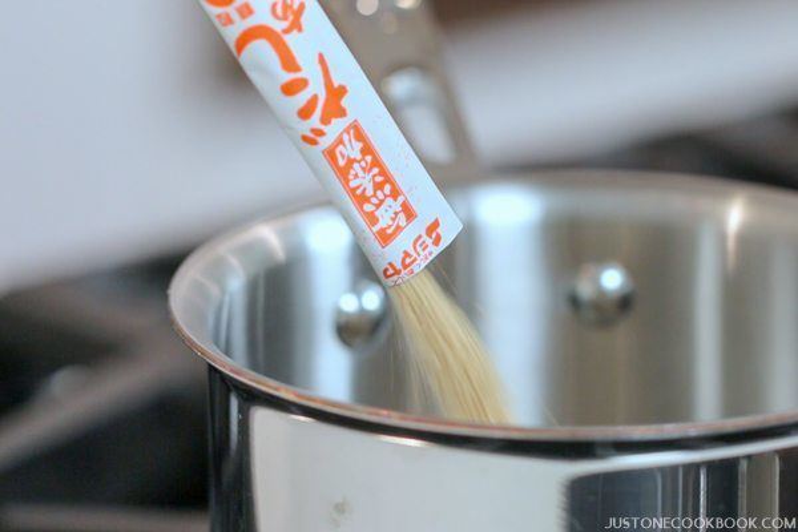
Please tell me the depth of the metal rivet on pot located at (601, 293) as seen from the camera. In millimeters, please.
521

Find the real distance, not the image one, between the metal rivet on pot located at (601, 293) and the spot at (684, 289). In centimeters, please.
1.9

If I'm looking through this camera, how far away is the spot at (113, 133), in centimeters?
68.7

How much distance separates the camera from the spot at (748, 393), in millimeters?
510

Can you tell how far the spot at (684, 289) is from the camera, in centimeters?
51.7

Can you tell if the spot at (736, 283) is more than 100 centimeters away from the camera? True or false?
false

